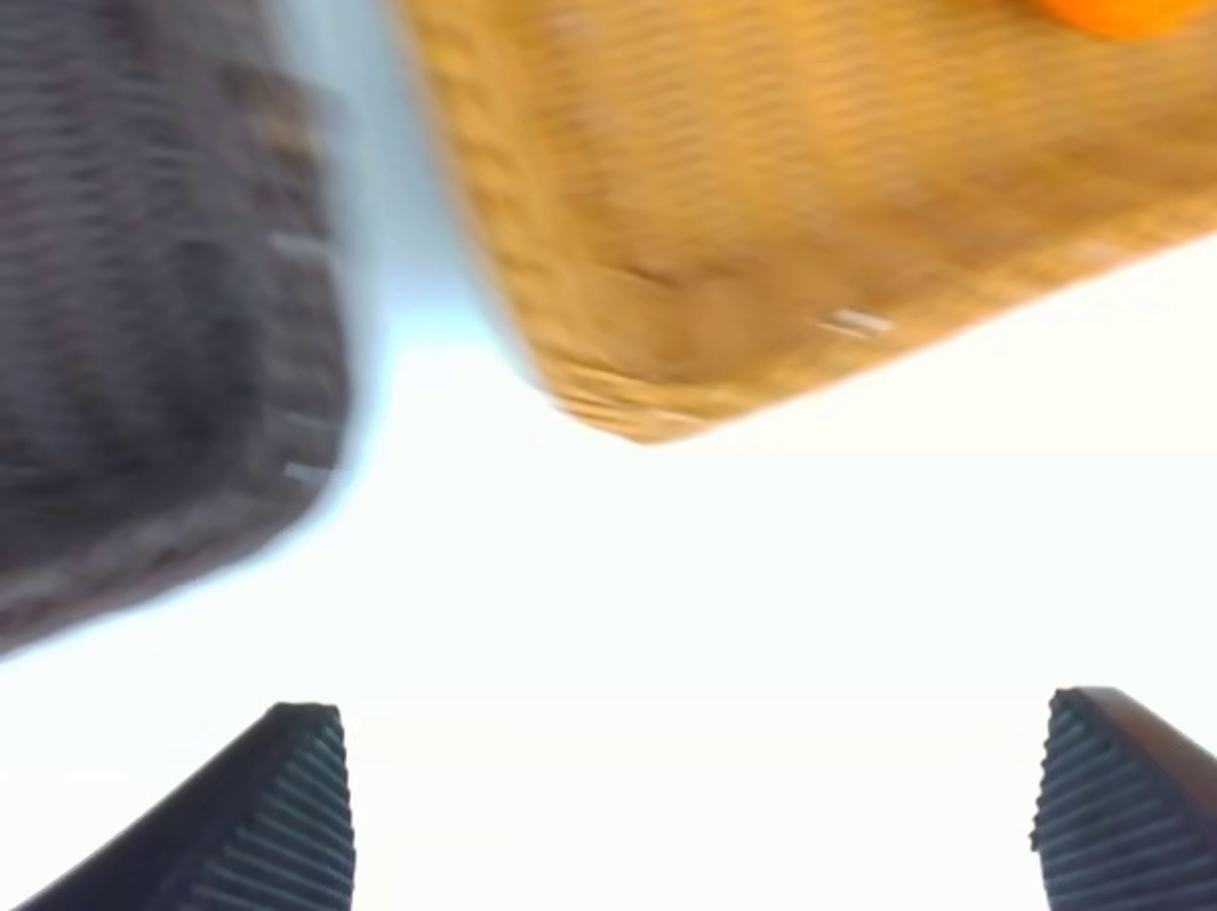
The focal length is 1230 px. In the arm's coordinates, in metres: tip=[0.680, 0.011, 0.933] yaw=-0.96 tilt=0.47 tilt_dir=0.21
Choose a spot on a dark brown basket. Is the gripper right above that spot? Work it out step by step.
Dark brown basket: pixel (174, 396)
Where the gripper would land: (519, 566)
Error right in the picture ~ -0.086 m
Error up in the picture ~ 0.045 m
Picture right, in the arm's axes = (cos(yaw), sin(yaw)) = (cos(-0.96), sin(-0.96)) = (0.574, -0.819)
Picture up, in the arm's axes = (-sin(yaw), cos(yaw)) = (0.819, 0.574)
Move = error right * picture right + error up * picture up = -0.086 * (0.574, -0.819) + 0.045 * (0.819, 0.574) = (-0.013, 0.096) m
Goal = tip + move = (0.680, 0.011) + (-0.013, 0.096) = (0.667, 0.107) m
Length of the move = sqrt((-0.013)**2 + 0.096**2) = 0.097 m
Lined up (within 0.02 m)? 0.097 >= 0.02, so no
